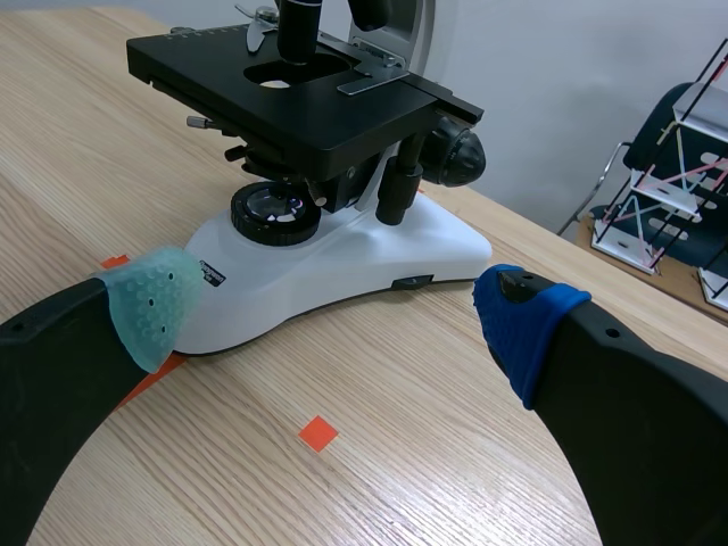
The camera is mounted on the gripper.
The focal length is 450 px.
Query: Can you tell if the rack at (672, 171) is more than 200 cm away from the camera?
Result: no
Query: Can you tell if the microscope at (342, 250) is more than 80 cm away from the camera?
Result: no
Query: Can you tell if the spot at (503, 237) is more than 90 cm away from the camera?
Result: no
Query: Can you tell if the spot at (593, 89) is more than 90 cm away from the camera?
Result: yes
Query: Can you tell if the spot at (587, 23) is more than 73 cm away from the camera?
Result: yes
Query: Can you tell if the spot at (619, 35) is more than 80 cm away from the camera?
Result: yes
